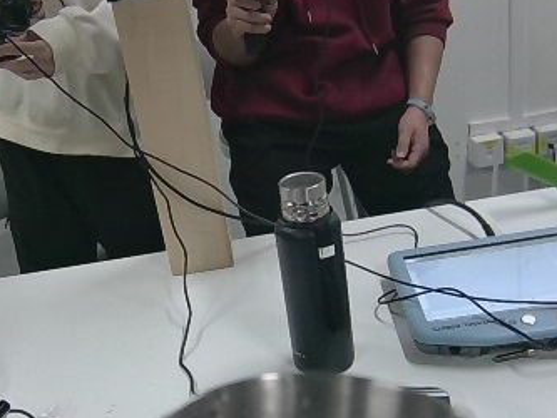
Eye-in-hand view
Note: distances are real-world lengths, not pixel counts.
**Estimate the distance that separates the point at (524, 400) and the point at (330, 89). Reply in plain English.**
Straight-line distance, the point at (524, 400) to the point at (330, 89): 0.805 m.

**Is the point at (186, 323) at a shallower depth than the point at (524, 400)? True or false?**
false

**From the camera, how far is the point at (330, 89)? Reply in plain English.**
Judging by eye, the point at (330, 89) is 1.488 m from the camera.

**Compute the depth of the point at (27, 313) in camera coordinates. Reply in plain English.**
The photo places the point at (27, 313) at a depth of 1.092 m.

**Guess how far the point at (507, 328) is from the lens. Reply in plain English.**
The point at (507, 328) lies at roughly 0.907 m from the camera.

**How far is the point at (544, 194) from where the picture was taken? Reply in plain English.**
The point at (544, 194) appears at a camera distance of 1.291 m.

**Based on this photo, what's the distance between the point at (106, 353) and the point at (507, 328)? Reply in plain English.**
Going straight from the point at (106, 353) to the point at (507, 328) covers 0.491 m.

